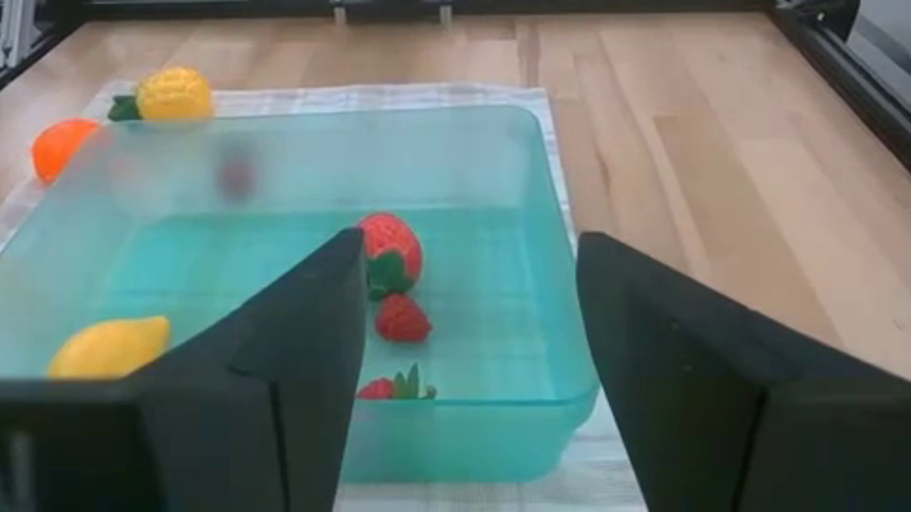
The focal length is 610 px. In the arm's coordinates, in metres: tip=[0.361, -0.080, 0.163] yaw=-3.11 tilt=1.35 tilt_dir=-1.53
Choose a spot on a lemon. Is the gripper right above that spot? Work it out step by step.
Lemon: at (113, 346)
Going straight down, the gripper lands: below the image
Error right in the image ~ -0.141 m
Error up in the image ~ 0.095 m
Image right, in the arm's axes = (cos(yaw), sin(yaw)) = (cos(-3.11), sin(-3.11)) = (-1.000, -0.032)
Image up, in the arm's axes = (-sin(yaw), cos(yaw)) = (0.032, -1.000)
Move = error right * image right + error up * image up = -0.141 * (-1.000, -0.032) + 0.095 * (0.032, -1.000) = (0.144, -0.090) m
New position = tip + move = (0.361, -0.080) + (0.144, -0.090) = (0.505, -0.170) m
Length of the move = sqrt(0.144**2 + (-0.090)**2) = 0.170 m
Lined up (within 0.02 m)? 0.170 >= 0.02, so no
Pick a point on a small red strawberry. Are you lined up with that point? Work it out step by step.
Small red strawberry: at (403, 325)
Going straight down, the gripper lands: below the image
Error right in the image ~ -0.017 m
Error up in the image ~ 0.123 m
Image right, in the arm's axes = (cos(yaw), sin(yaw)) = (cos(-3.11), sin(-3.11)) = (-1.000, -0.032)
Image up, in the arm's axes = (-sin(yaw), cos(yaw)) = (0.032, -1.000)
Move = error right * image right + error up * image up = -0.017 * (-1.000, -0.032) + 0.123 * (0.032, -1.000) = (0.021, -0.122) m
New position = tip + move = (0.361, -0.080) + (0.021, -0.122) = (0.382, -0.202) m
Length of the move = sqrt(0.021**2 + (-0.122)**2) = 0.124 m
Lined up (within 0.02 m)? 0.124 >= 0.02, so no
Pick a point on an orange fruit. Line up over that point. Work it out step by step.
Orange fruit: at (59, 143)
Going straight down, the gripper lands: below the image
Error right in the image ~ -0.247 m
Error up in the image ~ 0.264 m
Image right, in the arm's axes = (cos(yaw), sin(yaw)) = (cos(-3.11), sin(-3.11)) = (-1.000, -0.032)
Image up, in the arm's axes = (-sin(yaw), cos(yaw)) = (0.032, -1.000)
Move = error right * image right + error up * image up = -0.247 * (-1.000, -0.032) + 0.264 * (0.032, -1.000) = (0.255, -0.256) m
New position = tip + move = (0.361, -0.080) + (0.255, -0.256) = (0.616, -0.336) m
Length of the move = sqrt(0.255**2 + (-0.256)**2) = 0.361 m
Already lined up (within 0.02 m)? 0.361 >= 0.02, so no
